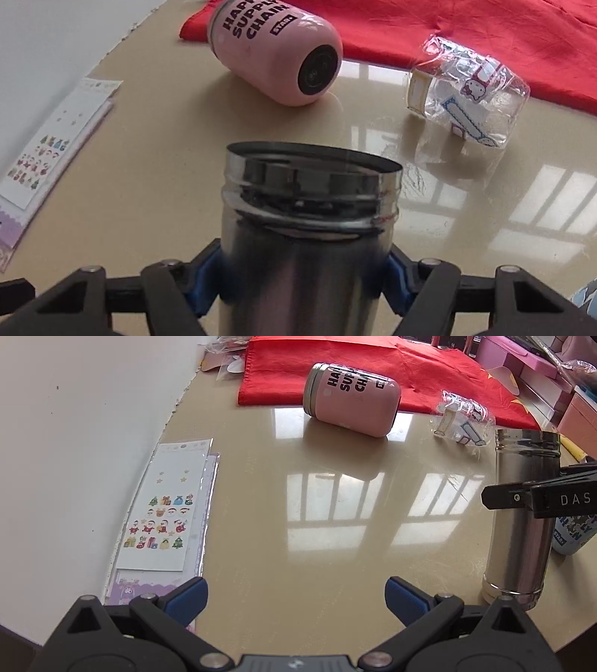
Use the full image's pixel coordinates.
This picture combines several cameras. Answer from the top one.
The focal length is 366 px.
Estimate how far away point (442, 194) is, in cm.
25.8
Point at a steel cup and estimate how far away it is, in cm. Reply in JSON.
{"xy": [307, 237], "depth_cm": 8.9}
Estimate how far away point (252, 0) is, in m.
0.30
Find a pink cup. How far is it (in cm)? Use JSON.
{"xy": [277, 53], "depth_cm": 27.4}
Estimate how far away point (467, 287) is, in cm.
8.6
